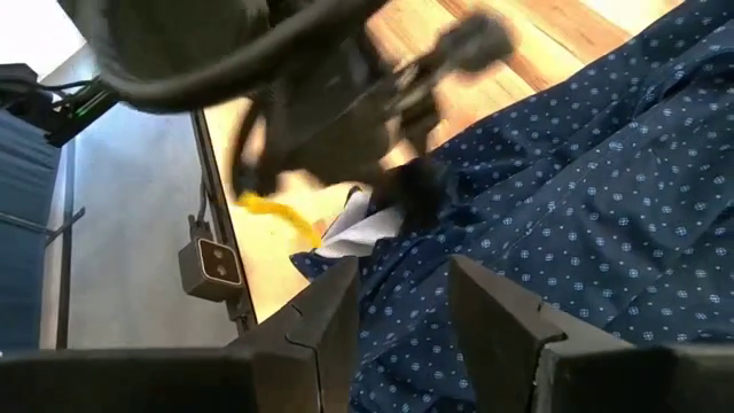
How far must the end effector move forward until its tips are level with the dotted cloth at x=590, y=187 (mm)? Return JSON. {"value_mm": 119}
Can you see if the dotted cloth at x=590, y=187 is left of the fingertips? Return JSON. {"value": false}
